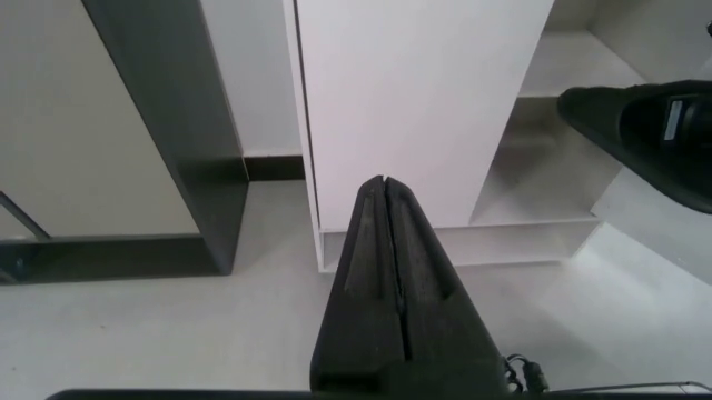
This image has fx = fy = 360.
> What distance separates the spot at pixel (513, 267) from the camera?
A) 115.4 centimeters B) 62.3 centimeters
B) 62.3 centimeters
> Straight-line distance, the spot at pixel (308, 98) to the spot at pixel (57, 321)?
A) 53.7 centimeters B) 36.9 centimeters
A) 53.7 centimeters
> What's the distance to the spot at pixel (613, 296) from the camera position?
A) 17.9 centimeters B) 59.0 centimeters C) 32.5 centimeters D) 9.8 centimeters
B) 59.0 centimeters
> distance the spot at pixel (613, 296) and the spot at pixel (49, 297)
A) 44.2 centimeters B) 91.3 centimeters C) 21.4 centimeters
B) 91.3 centimeters
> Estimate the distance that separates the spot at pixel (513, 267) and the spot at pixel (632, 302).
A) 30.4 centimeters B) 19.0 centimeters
B) 19.0 centimeters
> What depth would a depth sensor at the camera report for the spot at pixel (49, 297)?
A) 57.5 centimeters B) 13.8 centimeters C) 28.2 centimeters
A) 57.5 centimeters
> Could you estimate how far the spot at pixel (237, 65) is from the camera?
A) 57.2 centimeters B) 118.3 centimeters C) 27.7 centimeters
A) 57.2 centimeters
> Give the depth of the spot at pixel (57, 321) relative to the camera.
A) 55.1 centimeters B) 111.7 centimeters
A) 55.1 centimeters
